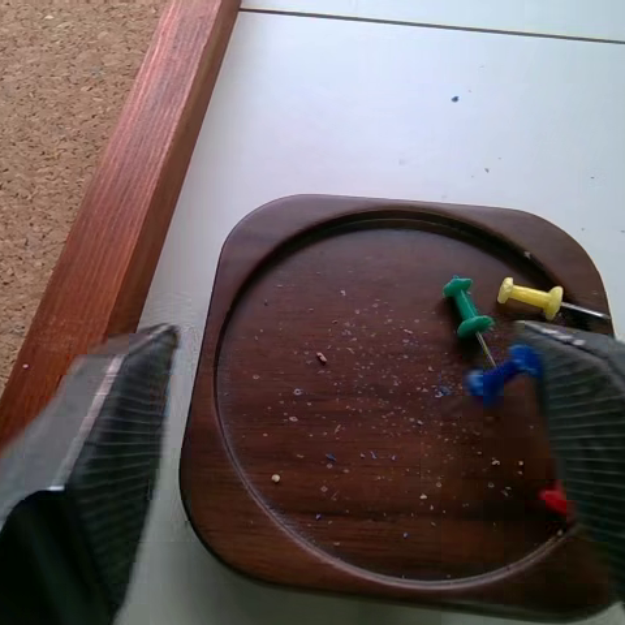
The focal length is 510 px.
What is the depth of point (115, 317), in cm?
11.4
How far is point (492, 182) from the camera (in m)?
0.139
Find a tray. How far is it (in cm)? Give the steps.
Pixel: (249, 392)
Edges: (391, 600), (420, 204)
Span in the image = sqrt((420 - 391)^2 + (600 - 204)^2) = 397 px
Actual span ≈ 8.7 cm
Distance from the camera = focal length * actual span / span in the image = 510 * 8.7 / 397 = 11.2 cm
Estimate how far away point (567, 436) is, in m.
0.082
